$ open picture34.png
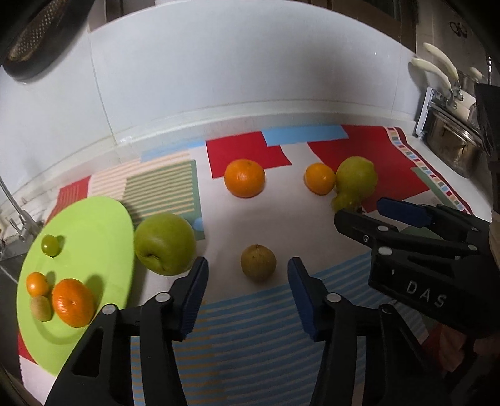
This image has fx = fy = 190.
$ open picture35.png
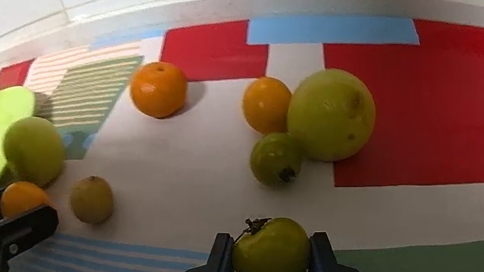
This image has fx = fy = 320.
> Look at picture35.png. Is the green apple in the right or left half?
Right.
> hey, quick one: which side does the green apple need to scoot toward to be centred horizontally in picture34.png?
Right.
